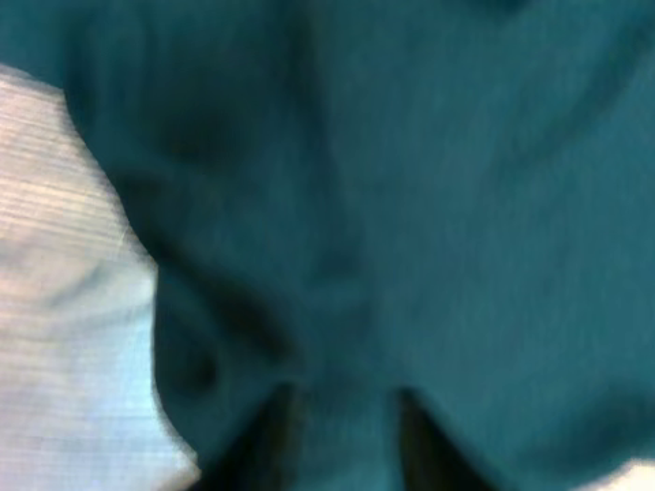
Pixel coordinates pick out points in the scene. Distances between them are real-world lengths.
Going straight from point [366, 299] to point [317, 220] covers 3.6 centimeters.
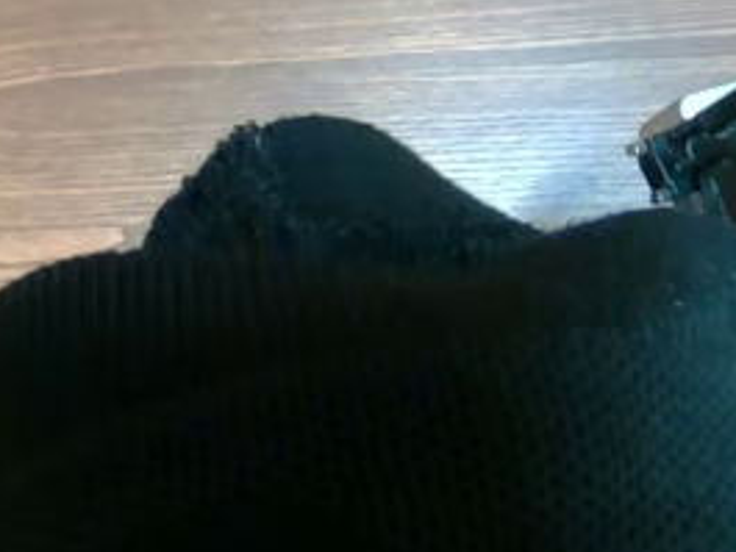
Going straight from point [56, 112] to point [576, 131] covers 28.2 centimeters.
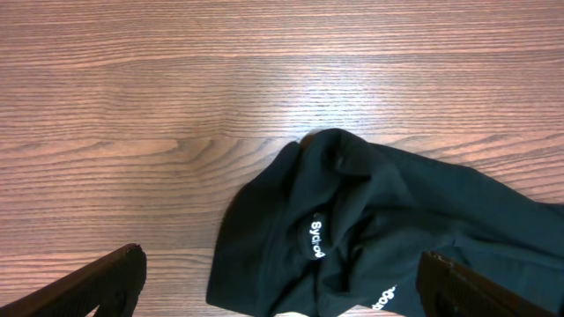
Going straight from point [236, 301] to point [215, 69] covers 25.4 centimeters.
